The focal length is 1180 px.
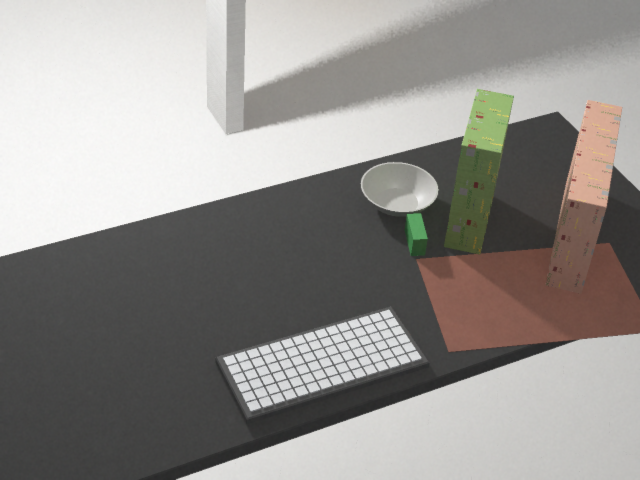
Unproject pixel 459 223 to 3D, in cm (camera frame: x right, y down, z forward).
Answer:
(23.4, -2.8, 198.4)

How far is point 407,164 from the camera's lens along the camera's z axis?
6.985 feet

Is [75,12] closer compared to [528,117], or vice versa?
[528,117]

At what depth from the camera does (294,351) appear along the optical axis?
1.807 m

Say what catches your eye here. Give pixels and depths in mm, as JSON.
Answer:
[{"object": "box", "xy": [478, 170], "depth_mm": 1903}]

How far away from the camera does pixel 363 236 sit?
2037 millimetres

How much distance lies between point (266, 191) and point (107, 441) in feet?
1.985

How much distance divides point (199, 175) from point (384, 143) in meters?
0.543

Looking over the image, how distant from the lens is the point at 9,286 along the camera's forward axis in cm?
189.8

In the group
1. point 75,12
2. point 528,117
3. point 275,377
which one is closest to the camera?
point 275,377

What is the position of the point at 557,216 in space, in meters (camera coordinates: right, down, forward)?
(0.423, -0.042, 2.107)

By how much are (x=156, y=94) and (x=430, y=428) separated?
55.54 inches

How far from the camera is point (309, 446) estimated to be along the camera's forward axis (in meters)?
2.556

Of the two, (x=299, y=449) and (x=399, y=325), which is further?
(x=299, y=449)

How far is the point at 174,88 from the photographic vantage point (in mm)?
3507

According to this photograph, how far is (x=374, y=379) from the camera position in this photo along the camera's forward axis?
178.0 cm

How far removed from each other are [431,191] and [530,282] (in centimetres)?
25.1

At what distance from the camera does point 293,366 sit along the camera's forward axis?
178.8 cm
